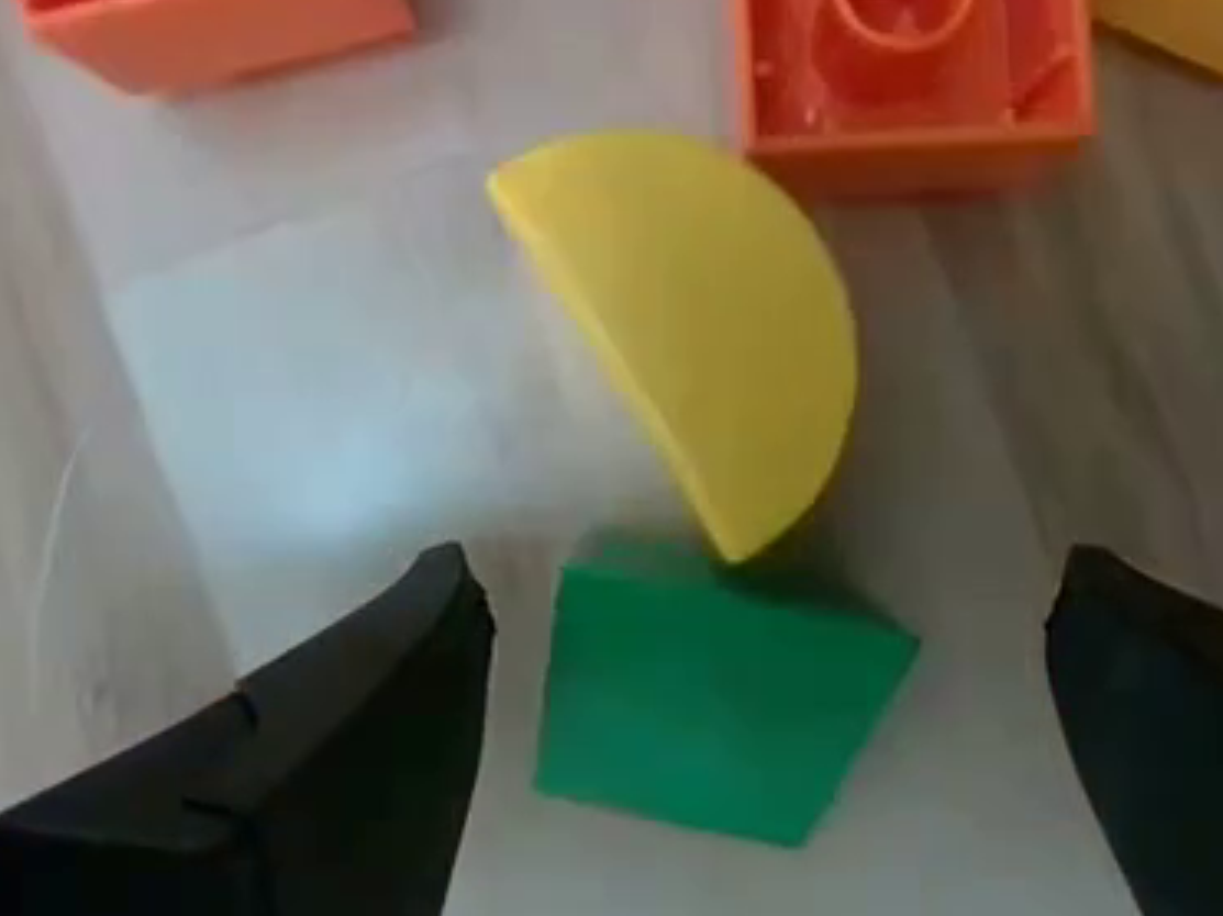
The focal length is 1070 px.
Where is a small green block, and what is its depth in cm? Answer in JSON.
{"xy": [707, 706], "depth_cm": 9.4}
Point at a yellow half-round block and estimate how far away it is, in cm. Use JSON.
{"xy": [684, 331], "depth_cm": 8.6}
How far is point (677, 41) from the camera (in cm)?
11.6
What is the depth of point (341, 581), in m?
0.115
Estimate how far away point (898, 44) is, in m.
0.092
